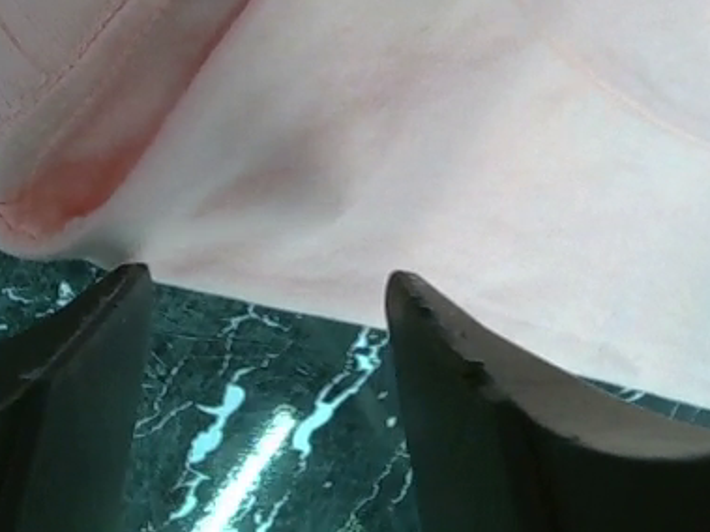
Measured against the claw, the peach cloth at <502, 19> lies right.
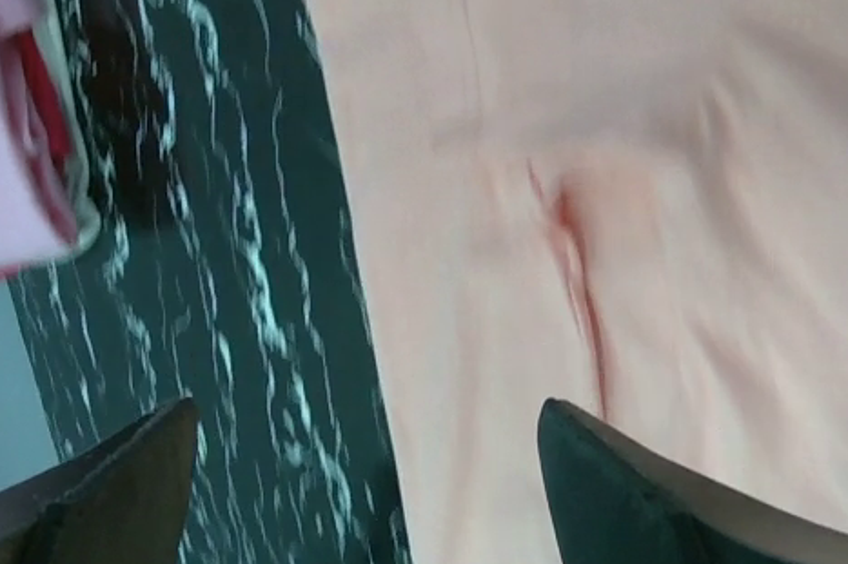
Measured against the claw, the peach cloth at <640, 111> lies right.
